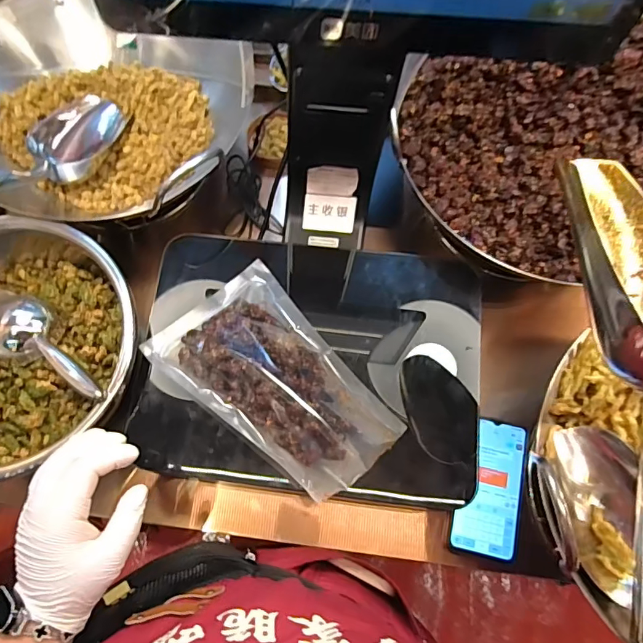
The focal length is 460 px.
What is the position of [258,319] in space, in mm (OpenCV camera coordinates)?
(-68, 0, 481)

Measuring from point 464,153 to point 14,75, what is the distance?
579 mm

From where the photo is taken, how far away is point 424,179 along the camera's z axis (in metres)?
0.562

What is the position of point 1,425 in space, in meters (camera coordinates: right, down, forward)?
(-0.335, 0.109, 0.442)

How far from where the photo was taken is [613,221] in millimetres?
360

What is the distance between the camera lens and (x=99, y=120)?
0.648 meters

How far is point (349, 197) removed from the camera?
554 mm

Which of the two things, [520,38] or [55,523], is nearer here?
[55,523]

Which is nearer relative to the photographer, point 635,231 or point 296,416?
point 635,231

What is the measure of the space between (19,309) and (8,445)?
14.6 centimetres

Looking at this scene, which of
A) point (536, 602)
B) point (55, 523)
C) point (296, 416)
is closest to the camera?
point (55, 523)

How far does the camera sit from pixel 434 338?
2.999 ft

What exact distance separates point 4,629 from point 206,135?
0.574 metres

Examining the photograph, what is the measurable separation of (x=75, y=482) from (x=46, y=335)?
0.744 feet

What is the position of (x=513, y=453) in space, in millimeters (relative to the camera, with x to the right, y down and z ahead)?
(217, 155, 540)

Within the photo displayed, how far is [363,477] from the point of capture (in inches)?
17.75

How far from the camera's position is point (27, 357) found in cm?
46.8

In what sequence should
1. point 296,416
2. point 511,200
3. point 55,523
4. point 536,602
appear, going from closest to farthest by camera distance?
point 55,523 < point 296,416 < point 511,200 < point 536,602

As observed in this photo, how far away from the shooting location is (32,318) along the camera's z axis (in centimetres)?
47.5

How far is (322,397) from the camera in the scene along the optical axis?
1.477 feet

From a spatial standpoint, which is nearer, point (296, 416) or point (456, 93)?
point (296, 416)

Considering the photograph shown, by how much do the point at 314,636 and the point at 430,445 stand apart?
243mm

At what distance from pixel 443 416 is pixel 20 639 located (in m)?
0.411
